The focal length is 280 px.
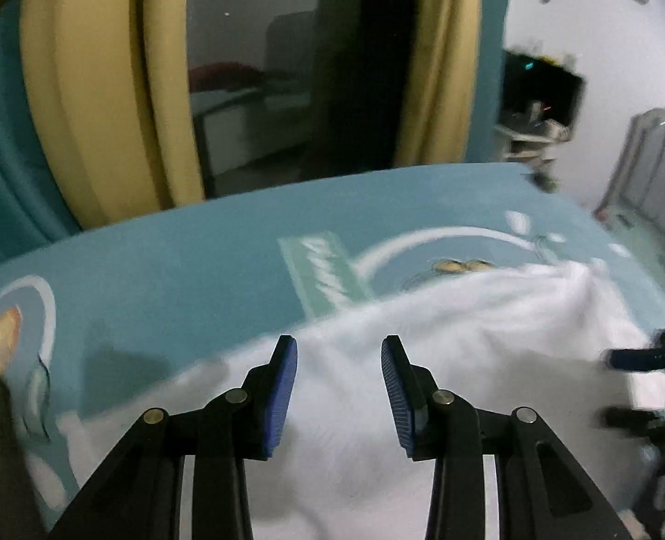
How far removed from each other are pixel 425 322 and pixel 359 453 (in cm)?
12.2

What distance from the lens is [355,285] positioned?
26.5cm

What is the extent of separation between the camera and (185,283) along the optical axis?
25.4 cm

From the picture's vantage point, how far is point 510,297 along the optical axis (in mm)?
247

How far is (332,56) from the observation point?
793 millimetres

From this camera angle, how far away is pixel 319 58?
0.801 metres

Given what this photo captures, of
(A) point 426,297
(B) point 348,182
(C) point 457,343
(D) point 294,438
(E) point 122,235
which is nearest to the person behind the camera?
(D) point 294,438

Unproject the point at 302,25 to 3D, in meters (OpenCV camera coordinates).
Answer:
(-0.106, -0.805, 0.674)

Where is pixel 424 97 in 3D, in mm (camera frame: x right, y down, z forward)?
(263, -500, 681)

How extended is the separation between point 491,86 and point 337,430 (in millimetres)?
1108

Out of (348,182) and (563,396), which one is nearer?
(563,396)

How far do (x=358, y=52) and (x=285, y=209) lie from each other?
0.803 meters

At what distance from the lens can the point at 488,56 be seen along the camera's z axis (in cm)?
65.5

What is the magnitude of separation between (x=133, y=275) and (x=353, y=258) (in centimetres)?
24.2

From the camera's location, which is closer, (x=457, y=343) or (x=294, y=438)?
(x=294, y=438)

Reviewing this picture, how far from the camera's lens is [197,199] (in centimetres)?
39.0

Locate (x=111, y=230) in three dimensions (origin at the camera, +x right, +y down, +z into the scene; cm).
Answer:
(-31.3, -5.5, 31.0)

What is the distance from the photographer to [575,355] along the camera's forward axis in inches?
7.71

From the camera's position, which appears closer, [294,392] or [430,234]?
[294,392]

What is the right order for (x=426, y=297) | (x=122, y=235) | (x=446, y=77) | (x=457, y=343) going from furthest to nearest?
(x=446, y=77), (x=122, y=235), (x=426, y=297), (x=457, y=343)

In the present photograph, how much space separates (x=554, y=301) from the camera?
0.800ft

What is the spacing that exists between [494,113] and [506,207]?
0.728 meters

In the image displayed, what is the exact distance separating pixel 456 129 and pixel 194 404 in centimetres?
88.8
